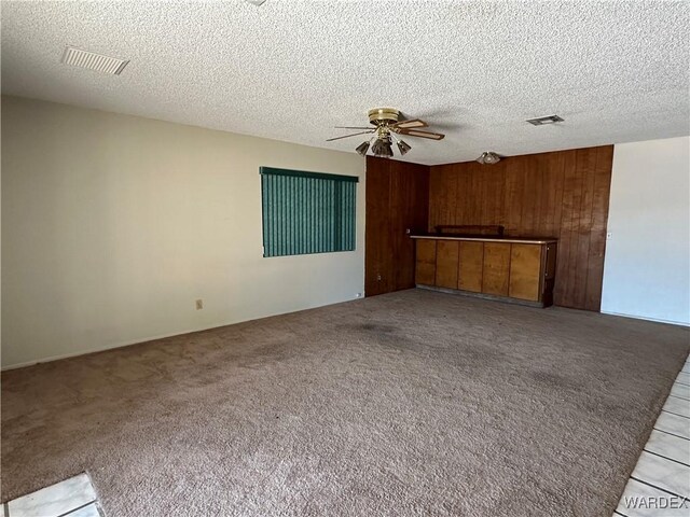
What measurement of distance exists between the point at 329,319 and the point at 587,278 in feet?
12.3

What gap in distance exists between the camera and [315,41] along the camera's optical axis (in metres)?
2.12

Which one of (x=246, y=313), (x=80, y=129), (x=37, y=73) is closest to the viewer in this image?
(x=37, y=73)

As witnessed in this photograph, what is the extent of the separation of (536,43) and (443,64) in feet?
1.76

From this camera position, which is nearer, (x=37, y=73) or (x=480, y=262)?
(x=37, y=73)

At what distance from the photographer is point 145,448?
2.03 meters

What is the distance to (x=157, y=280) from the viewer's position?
12.8ft

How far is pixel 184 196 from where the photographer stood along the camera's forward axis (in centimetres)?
401

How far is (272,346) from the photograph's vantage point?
12.1ft

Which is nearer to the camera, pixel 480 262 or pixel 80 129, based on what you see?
pixel 80 129

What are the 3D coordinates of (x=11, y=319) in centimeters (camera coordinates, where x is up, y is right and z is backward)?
(-51, -279, -311)

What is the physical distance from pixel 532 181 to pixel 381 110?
139 inches

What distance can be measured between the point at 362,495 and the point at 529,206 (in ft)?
17.7

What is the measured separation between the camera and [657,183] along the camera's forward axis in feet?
15.3

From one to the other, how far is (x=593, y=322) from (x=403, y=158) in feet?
11.8

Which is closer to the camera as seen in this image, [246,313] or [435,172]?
[246,313]

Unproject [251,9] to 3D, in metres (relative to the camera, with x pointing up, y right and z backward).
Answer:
(1.22, -0.45, -1.81)

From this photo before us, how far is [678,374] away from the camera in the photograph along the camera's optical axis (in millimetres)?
3092

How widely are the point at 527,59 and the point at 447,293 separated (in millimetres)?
4504

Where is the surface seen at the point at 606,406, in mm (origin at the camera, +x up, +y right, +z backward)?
(-1006, 1774, -2516)

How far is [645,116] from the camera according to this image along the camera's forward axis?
358cm

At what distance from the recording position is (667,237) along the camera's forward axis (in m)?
4.64

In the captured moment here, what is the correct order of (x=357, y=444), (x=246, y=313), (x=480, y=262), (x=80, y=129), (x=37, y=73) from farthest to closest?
(x=480, y=262) > (x=246, y=313) > (x=80, y=129) > (x=37, y=73) > (x=357, y=444)
